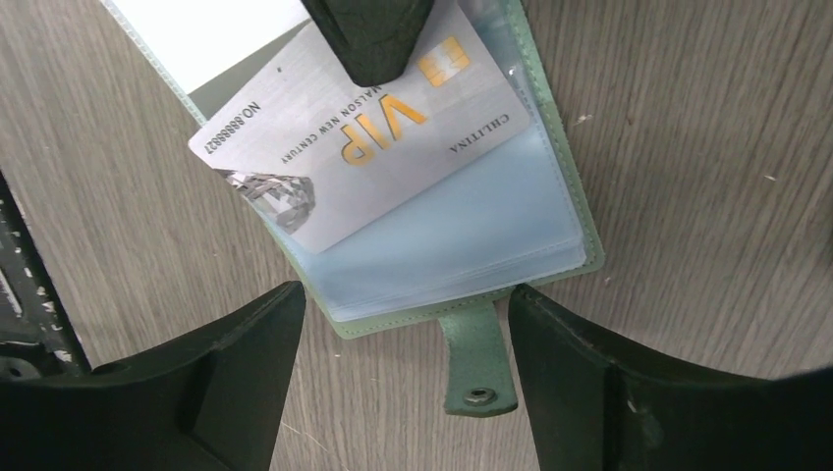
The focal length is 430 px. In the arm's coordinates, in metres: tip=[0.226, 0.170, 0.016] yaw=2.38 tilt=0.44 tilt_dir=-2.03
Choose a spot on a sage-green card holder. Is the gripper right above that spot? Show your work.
Sage-green card holder: at (493, 231)
Where the gripper would land: (402, 292)
Gap right in the image ~ 0.028 m
Gap up in the image ~ 0.029 m
Image right, in the arm's axes = (cos(yaw), sin(yaw)) = (cos(2.38), sin(2.38)) = (-0.724, 0.690)
Image up, in the arm's axes = (-sin(yaw), cos(yaw)) = (-0.690, -0.724)
Move = gap right * image right + gap up * image up = 0.028 * (-0.724, 0.690) + 0.029 * (-0.690, -0.724) = (-0.040, -0.002) m
New position = tip + move = (0.226, 0.170) + (-0.040, -0.002) = (0.186, 0.168) m
Distance to move = sqrt((-0.040)**2 + (-0.002)**2) = 0.040 m
Lined up (within 0.02 m)? 0.040 >= 0.02, so no
